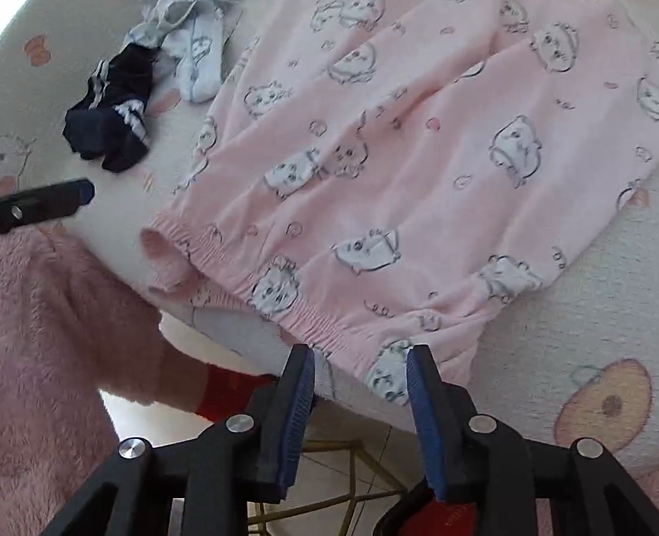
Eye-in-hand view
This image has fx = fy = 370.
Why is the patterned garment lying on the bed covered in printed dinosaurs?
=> It isn't covered in dinosaurs; its print shows white cartoon cats or similar animals.
If I'm looking through this camera, how far away is the spot at x=598, y=334? No need to be exact.
=> The camera is 16 cm from the spot at x=598, y=334.
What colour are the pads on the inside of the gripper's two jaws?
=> The pads on the inside of the jaws are blue.
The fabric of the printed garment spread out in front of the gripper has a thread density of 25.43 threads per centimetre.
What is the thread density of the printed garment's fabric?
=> 25.43 threads per centimetre
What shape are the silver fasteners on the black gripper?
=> The silver fasteners are round.
The spot @ x=446, y=143: more than 50 cm from the lens or not?
=> No
